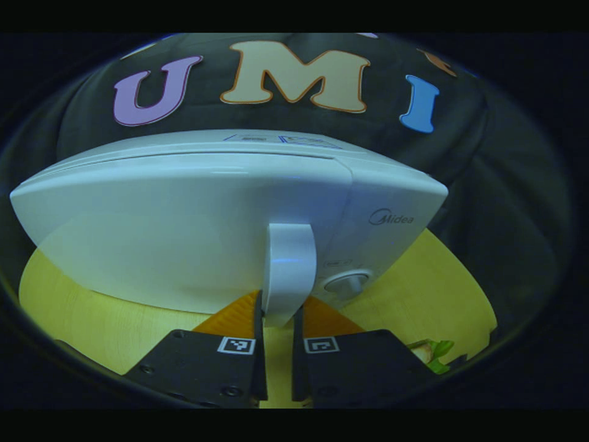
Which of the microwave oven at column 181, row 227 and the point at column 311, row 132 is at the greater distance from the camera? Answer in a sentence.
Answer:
Of the microwave oven at column 181, row 227 and the point at column 311, row 132, the camera is farther from the point at column 311, row 132.
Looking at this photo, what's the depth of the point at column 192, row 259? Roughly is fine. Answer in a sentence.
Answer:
The camera is separated from the point at column 192, row 259 by 114 mm.
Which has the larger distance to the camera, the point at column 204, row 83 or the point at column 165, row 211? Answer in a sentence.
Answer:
Between the point at column 165, row 211 and the point at column 204, row 83, the one that lies farther from the camera is the point at column 204, row 83.
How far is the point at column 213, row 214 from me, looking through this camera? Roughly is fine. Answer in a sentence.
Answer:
Seen from the camera, the point at column 213, row 214 lies at a depth of 92 mm.
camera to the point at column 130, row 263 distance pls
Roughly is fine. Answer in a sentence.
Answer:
The picture puts the point at column 130, row 263 at a depth of 114 mm.
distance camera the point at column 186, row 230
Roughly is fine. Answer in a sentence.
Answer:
Looking through the camera, the point at column 186, row 230 is about 97 mm away.
